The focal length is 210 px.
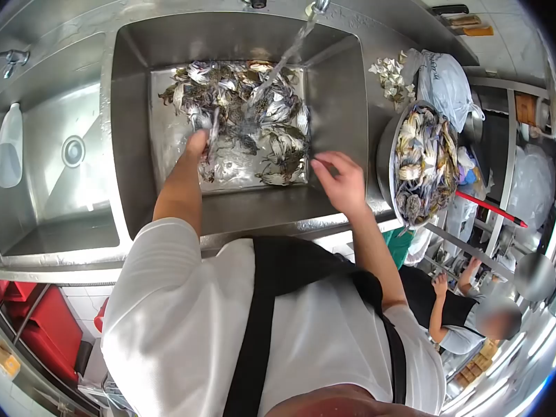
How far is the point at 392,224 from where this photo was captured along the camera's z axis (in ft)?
1.92

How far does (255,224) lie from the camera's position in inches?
36.37

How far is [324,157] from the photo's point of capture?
0.39m

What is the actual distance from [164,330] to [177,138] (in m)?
0.69

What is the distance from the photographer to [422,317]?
1036 millimetres

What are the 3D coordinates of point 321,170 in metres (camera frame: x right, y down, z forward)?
(0.080, -0.069, 0.383)

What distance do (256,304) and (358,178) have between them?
27.9 cm

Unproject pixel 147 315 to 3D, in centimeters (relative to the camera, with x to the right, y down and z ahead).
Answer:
(-10.2, 8.5, 13.0)

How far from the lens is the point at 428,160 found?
387 millimetres

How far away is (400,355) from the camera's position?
17.0 cm

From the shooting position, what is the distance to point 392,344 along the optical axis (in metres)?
0.18

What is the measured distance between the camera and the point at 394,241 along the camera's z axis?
1.36 metres

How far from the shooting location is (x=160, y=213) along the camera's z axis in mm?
328

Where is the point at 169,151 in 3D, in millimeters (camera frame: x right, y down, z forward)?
(-381, -203, 669)

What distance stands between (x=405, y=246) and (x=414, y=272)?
0.692ft
